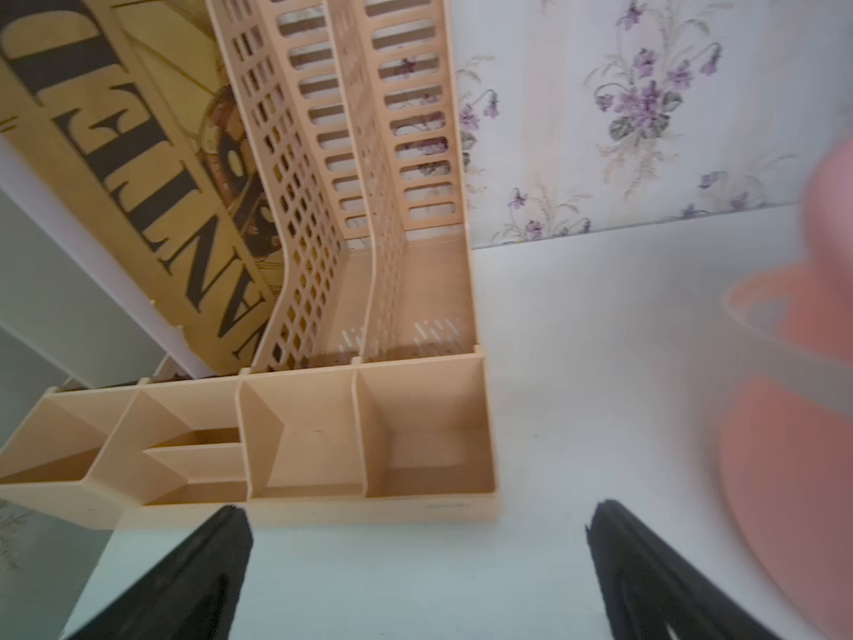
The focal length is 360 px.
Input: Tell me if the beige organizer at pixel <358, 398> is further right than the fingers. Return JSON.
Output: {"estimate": false}
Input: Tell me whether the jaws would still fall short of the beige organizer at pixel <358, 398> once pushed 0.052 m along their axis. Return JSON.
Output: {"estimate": true}
